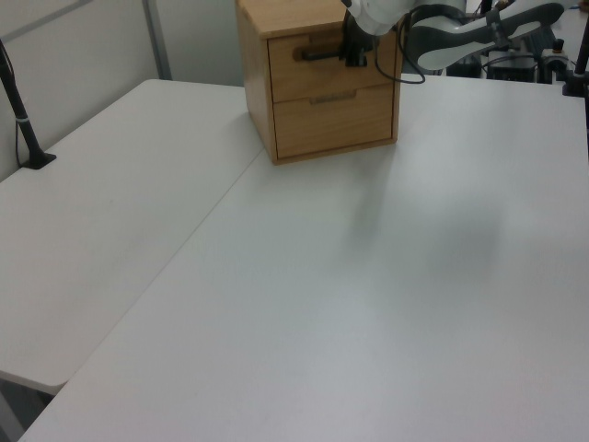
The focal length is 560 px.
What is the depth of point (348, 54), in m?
1.22
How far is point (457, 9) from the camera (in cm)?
98.2
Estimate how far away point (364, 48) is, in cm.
116.5
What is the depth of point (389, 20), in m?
1.04
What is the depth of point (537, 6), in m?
0.88
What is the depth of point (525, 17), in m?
0.90
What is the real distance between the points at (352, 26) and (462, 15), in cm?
22.7
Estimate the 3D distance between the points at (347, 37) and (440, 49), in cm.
29.6
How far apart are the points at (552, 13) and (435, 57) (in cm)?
19.2
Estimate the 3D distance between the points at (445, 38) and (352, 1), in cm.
20.4
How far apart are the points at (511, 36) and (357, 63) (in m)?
0.33
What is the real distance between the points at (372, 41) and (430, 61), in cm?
18.4
